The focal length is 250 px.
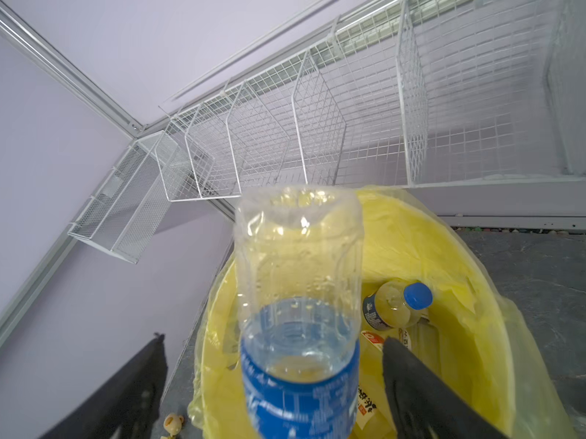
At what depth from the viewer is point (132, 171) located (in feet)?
1.950

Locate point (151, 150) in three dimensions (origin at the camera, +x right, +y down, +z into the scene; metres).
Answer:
(-0.358, -0.164, 0.590)

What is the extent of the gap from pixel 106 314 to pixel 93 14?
589 mm

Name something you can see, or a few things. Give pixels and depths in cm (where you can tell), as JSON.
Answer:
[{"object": "blue-capped bottle", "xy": [397, 304], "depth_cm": 37.6}, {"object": "blue label", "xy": [301, 404]}]

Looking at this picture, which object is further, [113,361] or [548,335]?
[113,361]

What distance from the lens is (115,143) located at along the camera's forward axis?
1.921 feet

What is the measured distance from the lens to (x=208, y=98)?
0.418m

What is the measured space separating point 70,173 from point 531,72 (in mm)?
797

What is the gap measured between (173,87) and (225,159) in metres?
0.193

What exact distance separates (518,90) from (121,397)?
427 mm

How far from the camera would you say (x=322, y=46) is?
292 millimetres

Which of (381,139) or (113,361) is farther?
(113,361)

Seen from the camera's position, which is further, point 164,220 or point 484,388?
point 164,220

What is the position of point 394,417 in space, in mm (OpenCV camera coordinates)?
(34, 64, 90)

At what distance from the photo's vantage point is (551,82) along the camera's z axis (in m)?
0.262

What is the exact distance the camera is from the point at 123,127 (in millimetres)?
586

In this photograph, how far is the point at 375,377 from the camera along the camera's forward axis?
35.7 centimetres

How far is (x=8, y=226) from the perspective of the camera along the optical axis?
443 mm
